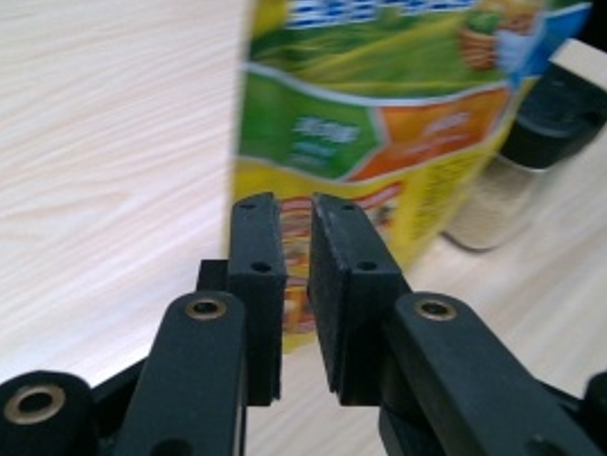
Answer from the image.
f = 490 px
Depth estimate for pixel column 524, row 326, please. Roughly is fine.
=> Depth: 27 cm.
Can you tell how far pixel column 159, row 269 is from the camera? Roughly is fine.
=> Close to 25 cm.
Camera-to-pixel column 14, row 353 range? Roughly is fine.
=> It's roughly 21 cm from the lens.
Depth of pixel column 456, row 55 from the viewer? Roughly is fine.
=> Approximately 15 cm.
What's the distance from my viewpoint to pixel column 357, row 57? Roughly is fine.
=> Approximately 13 cm.
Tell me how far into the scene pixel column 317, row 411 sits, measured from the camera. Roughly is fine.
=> 21 cm, roughly.
